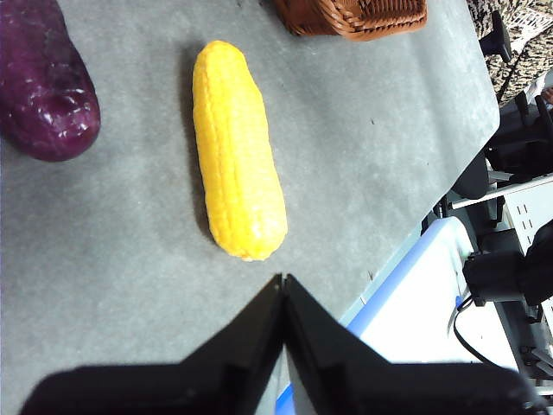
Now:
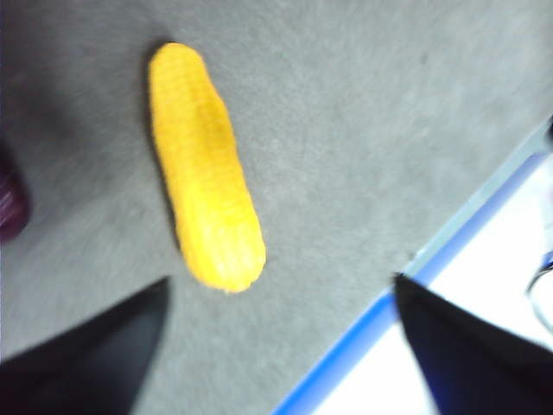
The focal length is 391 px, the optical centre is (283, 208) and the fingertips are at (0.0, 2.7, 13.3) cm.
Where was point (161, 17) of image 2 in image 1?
[199, 26]
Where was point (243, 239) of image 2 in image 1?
[273, 205]
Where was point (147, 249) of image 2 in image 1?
[172, 215]
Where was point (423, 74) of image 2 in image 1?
[372, 132]
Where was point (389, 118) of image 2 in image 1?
[352, 157]
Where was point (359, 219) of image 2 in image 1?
[334, 233]
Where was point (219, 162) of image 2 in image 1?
[257, 136]
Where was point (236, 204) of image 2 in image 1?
[269, 174]
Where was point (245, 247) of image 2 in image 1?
[275, 213]
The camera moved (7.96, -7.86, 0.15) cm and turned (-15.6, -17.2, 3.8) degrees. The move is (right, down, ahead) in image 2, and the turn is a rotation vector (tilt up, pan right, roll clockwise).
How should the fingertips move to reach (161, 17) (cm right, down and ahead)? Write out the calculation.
Same point in image 1: (199, 26)
Lens distortion: small
Corrected for the turn = (199, 26) rotated by (15.6, 17.2, -3.8) degrees = (296, -116)
Disparity in x = 296 − 161 = 135 px
Pixels from centre = 296 − 283 = 13 px
Depth = (focal length × move right − pixels from centre × move ahead) / disparity = (391 × 7.96 − 13 × 0.15) / 135 = (3112.36 − 1.95) / 135 = 3110.41 / 135 = 23.0 cm
Right of the camera ≈ -7.1 cm
Down from the camera ≈ -11.1 cm
Offset = (right, down, depth) − fingertips = (-7.1, -11.1, 23.0) − (0.0, 2.7, 13.3) = (-7.1, -13.8, 9.7) cm
Between the fingers? no
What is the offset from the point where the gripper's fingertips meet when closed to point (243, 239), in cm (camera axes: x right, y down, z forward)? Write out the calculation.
Same point in image 1: (273, 205)
Lens distortion: small
Corrected for the turn = (273, 205) rotated by (15.6, 17.2, -3.8) degrees = (392, 89)
Disparity in y = 89 − 239 = -150 px
Pixels from centre = 89 − 208 = -119 px
Depth = (focal length × move down − pixels from centre × move ahead) / disparity = (391 × (-7.86) − (-119) × 0.15) / (-150) = (-3073.26 − (-17.85)) / (-150) = -3055.41 / (-150) = 20.4 cm
Right of the camera = (x − centre x) × depth / focal length = (243 − 283) × 20.4 / 391 = -2.1 cm
Down from the camera = (y − centre y) × depth / focal length = (239 − 208) × 20.4 / 391 = 1.6 cm
Offset = (right, down, depth) − fingertips = (-2.1, 1.6, 20.4) − (0.0, 2.7, 13.3) = (-2.1, -1.1, 7.1) cm
Between the fingers? no
